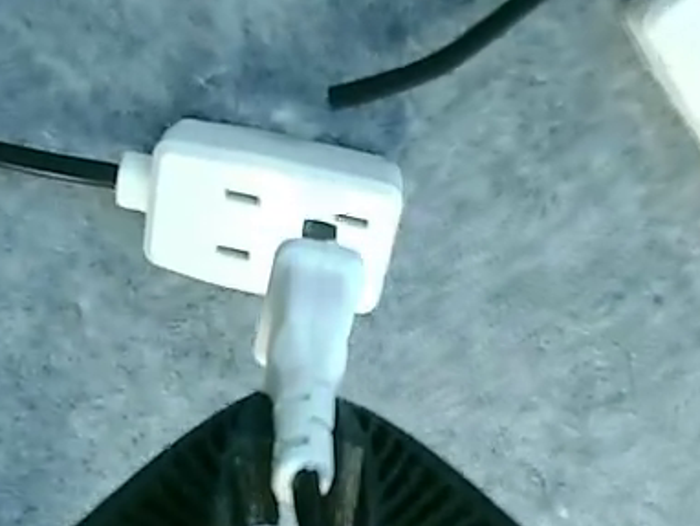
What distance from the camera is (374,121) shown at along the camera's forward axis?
0.613 feet

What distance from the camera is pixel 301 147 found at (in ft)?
0.59

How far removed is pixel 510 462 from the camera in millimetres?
228

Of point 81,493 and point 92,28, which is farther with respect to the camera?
point 81,493

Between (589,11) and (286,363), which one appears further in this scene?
(589,11)

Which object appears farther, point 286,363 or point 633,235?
point 633,235

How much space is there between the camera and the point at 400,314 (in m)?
0.21

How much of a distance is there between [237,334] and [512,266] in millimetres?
70

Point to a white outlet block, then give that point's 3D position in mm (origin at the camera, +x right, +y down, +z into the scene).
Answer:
(266, 209), at (-17, -11, 174)

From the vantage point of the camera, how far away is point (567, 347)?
21.3cm

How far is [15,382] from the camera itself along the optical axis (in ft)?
0.70

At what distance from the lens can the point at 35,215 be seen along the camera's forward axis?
0.635ft

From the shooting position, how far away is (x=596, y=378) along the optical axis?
0.22 metres

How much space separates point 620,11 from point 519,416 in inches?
4.11

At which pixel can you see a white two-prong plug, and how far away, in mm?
(312, 325), 130 mm

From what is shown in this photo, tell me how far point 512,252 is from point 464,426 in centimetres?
5.1

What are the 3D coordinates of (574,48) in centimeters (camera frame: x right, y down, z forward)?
(4.9, -4.7, 18.2)

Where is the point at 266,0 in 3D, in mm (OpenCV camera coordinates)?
(-18, -55, 175)

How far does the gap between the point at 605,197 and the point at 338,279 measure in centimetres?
9.0
